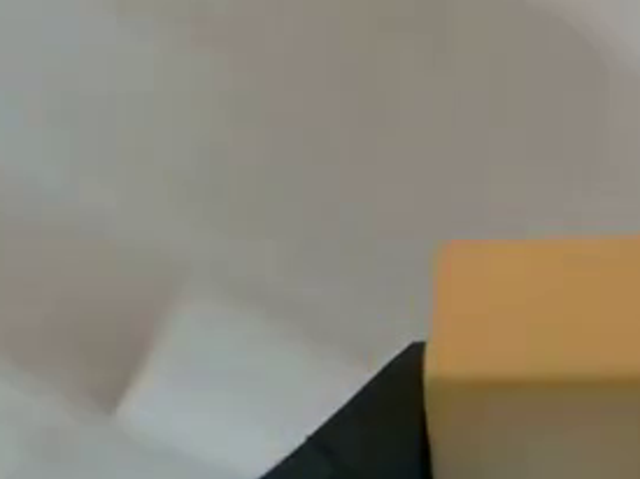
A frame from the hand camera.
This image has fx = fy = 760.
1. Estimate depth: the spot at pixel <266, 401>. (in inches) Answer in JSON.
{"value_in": 8.1}
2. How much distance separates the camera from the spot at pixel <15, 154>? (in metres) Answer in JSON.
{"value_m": 0.187}
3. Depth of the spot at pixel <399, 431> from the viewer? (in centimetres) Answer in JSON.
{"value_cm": 7.4}
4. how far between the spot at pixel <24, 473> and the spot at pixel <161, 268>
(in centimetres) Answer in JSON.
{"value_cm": 7.1}
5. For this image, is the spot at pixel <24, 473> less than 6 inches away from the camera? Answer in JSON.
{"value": false}
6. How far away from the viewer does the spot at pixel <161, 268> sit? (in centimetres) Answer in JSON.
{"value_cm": 19.4}
